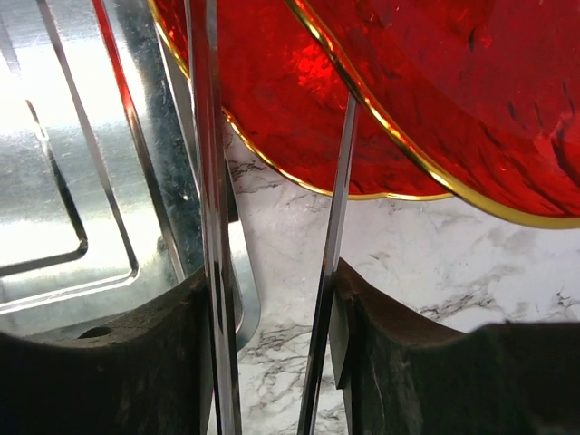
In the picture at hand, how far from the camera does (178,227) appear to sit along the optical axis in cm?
20.5

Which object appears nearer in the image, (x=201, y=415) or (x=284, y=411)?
(x=201, y=415)

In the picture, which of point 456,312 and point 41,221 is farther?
point 456,312

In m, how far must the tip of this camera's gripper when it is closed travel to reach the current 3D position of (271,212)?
0.069

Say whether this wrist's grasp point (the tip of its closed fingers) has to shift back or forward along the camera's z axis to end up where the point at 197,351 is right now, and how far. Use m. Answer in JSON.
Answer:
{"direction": "back", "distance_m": 0.051}

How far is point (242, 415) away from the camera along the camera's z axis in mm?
260

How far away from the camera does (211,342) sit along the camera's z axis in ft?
0.383

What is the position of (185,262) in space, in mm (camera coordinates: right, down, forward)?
(-64, 26, 213)

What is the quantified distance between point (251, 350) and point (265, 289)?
0.047 metres

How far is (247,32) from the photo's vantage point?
0.589 ft

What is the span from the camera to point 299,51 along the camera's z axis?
0.188 metres

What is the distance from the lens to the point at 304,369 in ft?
0.848

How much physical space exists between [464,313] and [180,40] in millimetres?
264

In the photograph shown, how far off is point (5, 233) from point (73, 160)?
0.178 feet

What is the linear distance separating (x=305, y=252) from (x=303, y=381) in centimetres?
10.5

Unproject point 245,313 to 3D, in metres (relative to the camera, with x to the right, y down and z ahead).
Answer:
(-0.029, 0.058, 0.221)

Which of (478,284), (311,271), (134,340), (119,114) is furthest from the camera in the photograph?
(478,284)

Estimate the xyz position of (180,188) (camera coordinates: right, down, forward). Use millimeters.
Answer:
(-62, -17, 198)

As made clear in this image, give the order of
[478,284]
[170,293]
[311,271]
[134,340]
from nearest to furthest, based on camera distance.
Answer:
[134,340] → [170,293] → [311,271] → [478,284]

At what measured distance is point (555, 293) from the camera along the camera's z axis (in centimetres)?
28.7

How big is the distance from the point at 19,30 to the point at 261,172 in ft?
0.425

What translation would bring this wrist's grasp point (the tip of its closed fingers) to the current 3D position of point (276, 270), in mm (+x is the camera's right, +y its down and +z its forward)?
(-3, 14, 78)

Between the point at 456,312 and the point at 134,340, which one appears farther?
the point at 456,312

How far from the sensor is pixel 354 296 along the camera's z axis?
0.320ft

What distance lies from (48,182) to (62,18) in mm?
79

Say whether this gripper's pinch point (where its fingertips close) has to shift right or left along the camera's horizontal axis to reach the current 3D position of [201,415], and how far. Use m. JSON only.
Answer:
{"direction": "left", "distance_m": 0.020}

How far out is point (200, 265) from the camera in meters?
0.215
